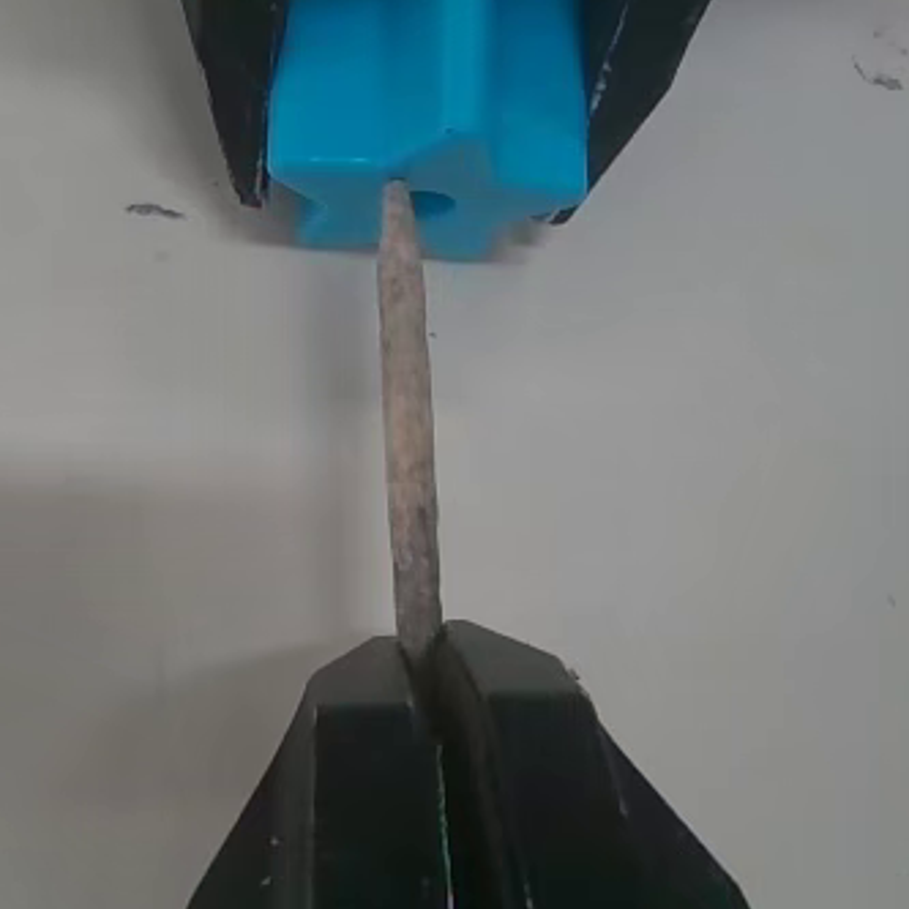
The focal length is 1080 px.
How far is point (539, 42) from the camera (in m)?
0.10
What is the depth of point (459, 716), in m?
0.08
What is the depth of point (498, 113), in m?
0.10
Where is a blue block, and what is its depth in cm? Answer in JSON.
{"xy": [427, 72], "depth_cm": 9.2}
